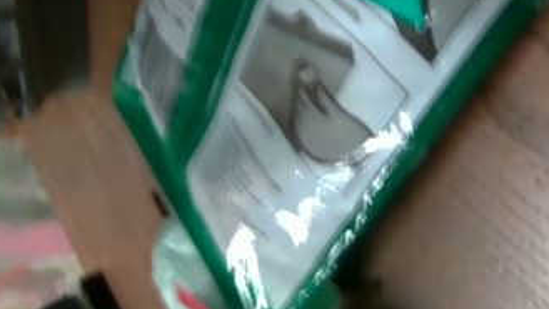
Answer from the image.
Range to the point at 316,251? Roughly is fine.
=> Somewhere near 160 millimetres.
Looking from the camera, how much further away is the point at 55,202 than the point at 132,194? Roughly is fine.
=> Looks like 289 millimetres.
Check which of the point at 446,269 and the point at 423,35 is farther from the camera.
=> The point at 446,269 sits farther back.
If I'm looking through this camera, how far away is the point at 493,196? Roughly is fine.
=> 133 millimetres from the camera.
Compute the depth of the point at 352,91 in camera coordinates. Roughly is fine.
=> It's roughly 135 millimetres from the lens.
If you measured straight from the point at 423,35 to the point at 493,196 with a ruler, what would you get? Roughly is fine.
=> The distance is about 47 millimetres.
